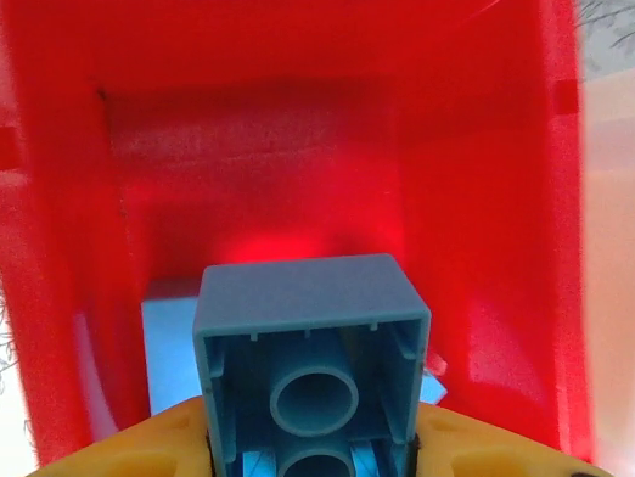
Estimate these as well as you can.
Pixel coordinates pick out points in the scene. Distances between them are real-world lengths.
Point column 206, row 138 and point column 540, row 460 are 13.1 cm apart.
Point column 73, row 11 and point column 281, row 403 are 8.3 cm apart.
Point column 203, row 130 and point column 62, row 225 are 7.1 cm apart.
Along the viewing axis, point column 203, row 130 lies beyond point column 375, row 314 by 9.3 cm.
